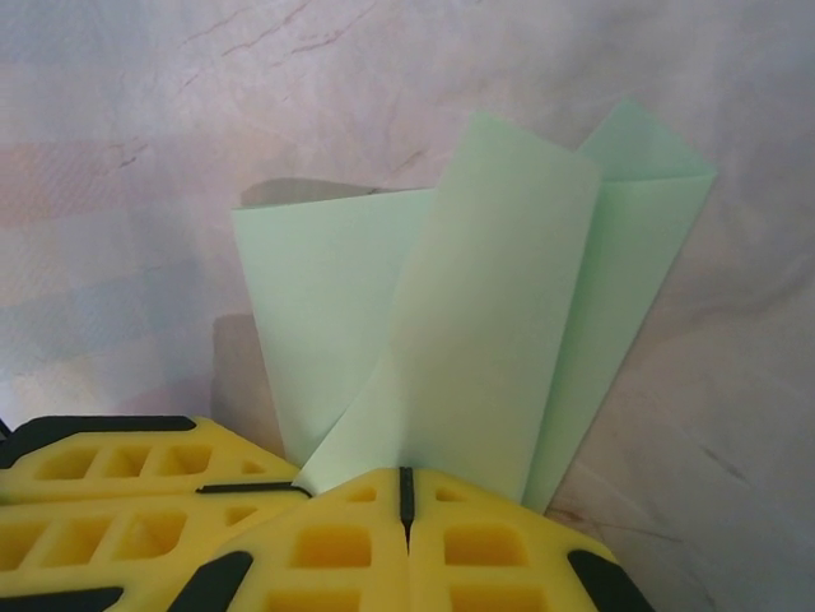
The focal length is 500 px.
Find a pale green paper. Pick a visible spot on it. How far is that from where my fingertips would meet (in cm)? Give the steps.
Where the fingertips would meet: at (409, 496), depth ≈ 9.3 cm
Pale green paper: at (451, 400), depth ≈ 7.8 cm
Ahead = object depth - fingertip depth = 7.8 - 9.3 = -1.5 cm
Right of the fingertips ≈ 0.6 cm
Down from the fingertips ≈ -2.1 cm
Distance = √(ahead² + right² + down²) = √((-1.5)² + 0.6² + (-2.1)²) = 2.6 cm
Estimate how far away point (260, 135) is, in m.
0.092
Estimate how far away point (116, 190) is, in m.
0.132
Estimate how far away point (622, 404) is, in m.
0.065
